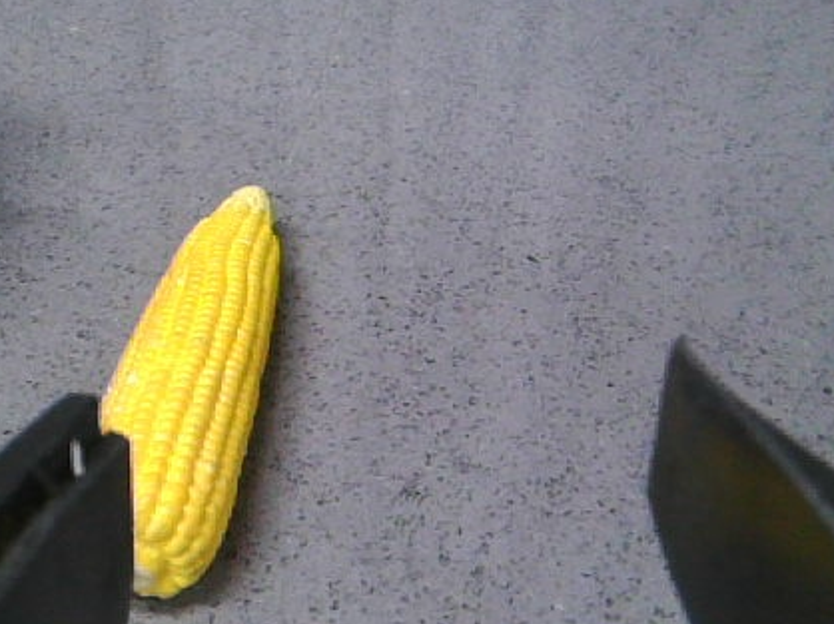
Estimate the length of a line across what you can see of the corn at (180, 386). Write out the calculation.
Physical size ≈ 4.7 cm
Opposite edges: (117, 372), (255, 404)
Size in pixels = √((255 - 117)² + (404 - 372)²) = 142 px
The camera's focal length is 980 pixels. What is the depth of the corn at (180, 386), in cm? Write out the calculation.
Depth = focal length × physical size / size in pixels = 980 × 4.7 / 142 = 32.4 cm
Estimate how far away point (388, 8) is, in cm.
62.0
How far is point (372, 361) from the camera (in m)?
0.39
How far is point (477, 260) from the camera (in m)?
0.44
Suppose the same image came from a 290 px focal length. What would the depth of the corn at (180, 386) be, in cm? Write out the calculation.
Depth = focal length × physical size / size in pixels = 290 × 4.7 / 142 = 9.6 cm
